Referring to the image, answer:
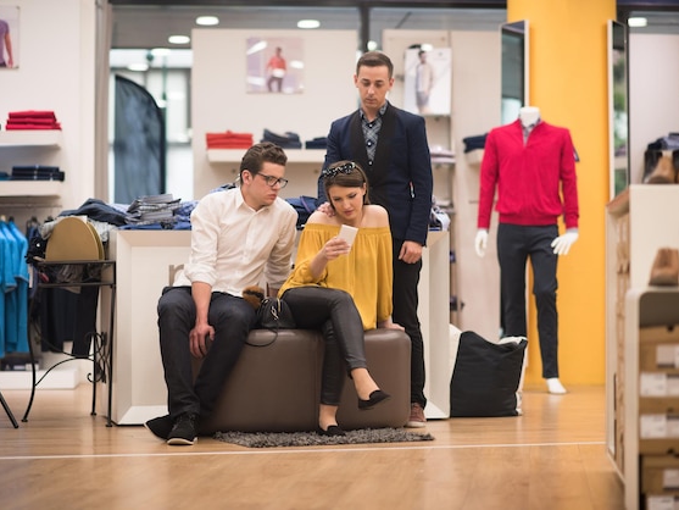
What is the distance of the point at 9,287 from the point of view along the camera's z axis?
7.20 metres

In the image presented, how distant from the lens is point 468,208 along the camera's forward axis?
8.41 m

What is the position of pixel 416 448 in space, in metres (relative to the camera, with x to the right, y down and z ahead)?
(0.27, 0.67, 4.07)

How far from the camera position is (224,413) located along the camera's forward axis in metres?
4.42

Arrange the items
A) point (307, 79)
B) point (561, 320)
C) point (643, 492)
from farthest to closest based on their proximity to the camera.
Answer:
point (307, 79) → point (561, 320) → point (643, 492)

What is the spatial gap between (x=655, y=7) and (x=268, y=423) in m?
5.72

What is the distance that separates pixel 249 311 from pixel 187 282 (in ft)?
1.09

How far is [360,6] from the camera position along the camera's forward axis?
8782 millimetres

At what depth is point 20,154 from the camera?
7778mm

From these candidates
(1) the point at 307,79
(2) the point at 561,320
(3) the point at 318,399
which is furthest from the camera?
(1) the point at 307,79

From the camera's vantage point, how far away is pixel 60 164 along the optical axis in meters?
7.67

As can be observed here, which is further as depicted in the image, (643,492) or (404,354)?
(404,354)

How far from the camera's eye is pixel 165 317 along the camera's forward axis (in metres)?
4.35

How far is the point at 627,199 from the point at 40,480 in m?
1.83

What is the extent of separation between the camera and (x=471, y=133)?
27.7 feet

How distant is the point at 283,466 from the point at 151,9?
577 centimetres

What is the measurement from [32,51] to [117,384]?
3.57 metres

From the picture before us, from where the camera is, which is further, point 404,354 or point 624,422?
point 404,354

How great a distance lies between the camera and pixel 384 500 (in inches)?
119

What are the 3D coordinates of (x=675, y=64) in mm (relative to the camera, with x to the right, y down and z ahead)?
(2421, -1373, 8457)

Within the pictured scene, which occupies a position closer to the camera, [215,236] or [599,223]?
[215,236]

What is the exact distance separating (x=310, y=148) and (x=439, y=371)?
339cm

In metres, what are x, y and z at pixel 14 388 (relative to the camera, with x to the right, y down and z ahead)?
(-1.97, 0.81, 7.11)
